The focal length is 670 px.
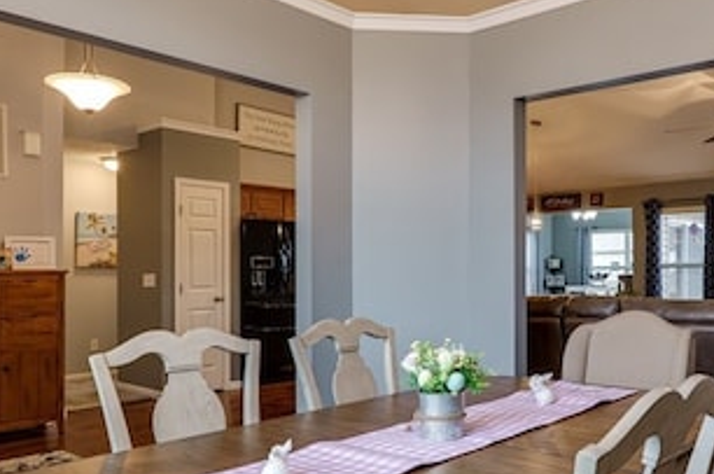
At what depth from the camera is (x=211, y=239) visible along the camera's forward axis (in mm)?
6843

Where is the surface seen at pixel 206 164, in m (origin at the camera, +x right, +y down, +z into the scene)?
(-1.42, -0.70, 6.83)

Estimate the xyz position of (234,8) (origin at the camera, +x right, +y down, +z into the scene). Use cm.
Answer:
(-54, -106, 324)

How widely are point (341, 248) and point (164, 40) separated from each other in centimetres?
135

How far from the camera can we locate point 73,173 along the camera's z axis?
26.5 ft

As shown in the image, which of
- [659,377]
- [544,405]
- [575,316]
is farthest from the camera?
[575,316]

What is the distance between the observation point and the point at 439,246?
372 centimetres

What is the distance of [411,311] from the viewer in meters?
3.73

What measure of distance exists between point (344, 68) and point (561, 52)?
1.17m

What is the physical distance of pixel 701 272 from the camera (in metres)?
9.02

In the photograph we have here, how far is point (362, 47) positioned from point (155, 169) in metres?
3.41

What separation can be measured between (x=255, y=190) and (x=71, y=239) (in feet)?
7.46

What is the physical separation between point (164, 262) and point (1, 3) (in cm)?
414

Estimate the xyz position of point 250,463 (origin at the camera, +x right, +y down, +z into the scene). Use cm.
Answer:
(-24, 54, 161)

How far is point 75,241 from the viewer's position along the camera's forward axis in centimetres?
798

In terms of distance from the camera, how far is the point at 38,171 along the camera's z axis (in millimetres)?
5470

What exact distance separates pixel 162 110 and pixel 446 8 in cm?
305

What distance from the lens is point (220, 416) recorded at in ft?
6.93

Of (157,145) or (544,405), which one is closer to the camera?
(544,405)

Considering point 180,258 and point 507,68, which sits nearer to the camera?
point 507,68

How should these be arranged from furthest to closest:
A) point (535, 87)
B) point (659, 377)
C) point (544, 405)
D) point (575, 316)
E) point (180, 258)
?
1. point (180, 258)
2. point (575, 316)
3. point (535, 87)
4. point (659, 377)
5. point (544, 405)

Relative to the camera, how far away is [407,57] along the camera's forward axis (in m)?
3.78
